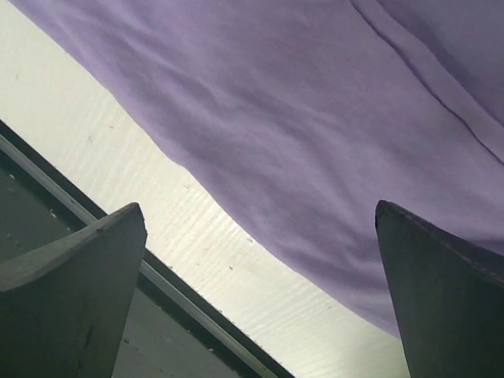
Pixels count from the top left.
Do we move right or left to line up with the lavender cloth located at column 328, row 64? right
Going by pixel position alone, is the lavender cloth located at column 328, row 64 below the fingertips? no
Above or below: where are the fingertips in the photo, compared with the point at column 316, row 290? above
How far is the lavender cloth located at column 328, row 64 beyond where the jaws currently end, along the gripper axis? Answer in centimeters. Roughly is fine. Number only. 5
